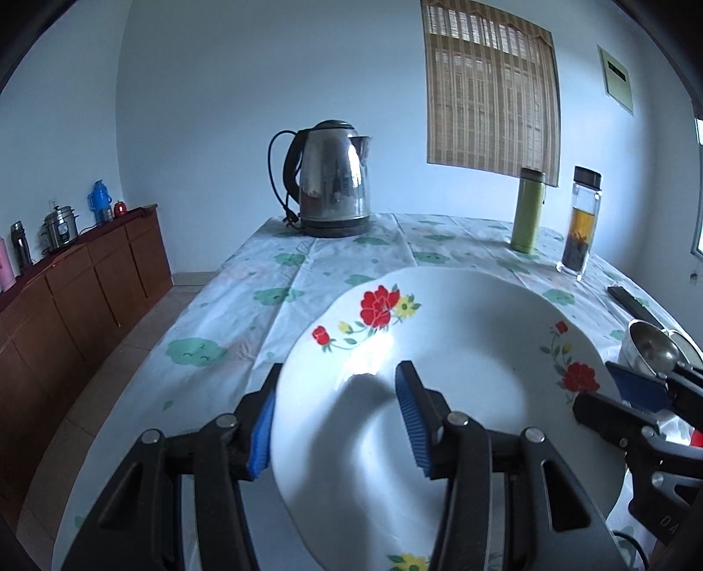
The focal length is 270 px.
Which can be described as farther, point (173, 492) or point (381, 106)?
point (381, 106)

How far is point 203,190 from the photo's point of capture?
1.698 m

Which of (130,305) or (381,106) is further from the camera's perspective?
(130,305)

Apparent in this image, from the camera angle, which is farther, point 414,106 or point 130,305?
point 130,305

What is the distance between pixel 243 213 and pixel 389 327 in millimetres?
1927

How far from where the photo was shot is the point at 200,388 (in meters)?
0.197

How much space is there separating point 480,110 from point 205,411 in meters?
2.122

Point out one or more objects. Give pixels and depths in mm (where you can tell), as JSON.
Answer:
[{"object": "small cooker", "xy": [60, 226]}, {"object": "brown cabinet", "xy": [75, 299]}, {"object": "thin printed cloth", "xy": [273, 308], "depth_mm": 310}, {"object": "kettle", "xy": [332, 176], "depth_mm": 501}, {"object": "red-flowered plate", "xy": [462, 352], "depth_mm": 140}]

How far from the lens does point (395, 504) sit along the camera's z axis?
8.6 centimetres

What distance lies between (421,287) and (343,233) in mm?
402

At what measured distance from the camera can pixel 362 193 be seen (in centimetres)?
54.0

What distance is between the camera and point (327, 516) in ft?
0.220

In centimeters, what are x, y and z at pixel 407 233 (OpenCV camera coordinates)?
(13.7, -14.3, 55.1)

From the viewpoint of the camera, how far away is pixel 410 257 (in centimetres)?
43.5

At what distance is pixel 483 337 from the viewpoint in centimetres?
14.3

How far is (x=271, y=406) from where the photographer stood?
0.086m

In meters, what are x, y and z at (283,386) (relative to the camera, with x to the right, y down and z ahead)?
(-0.022, 0.032, 0.094)
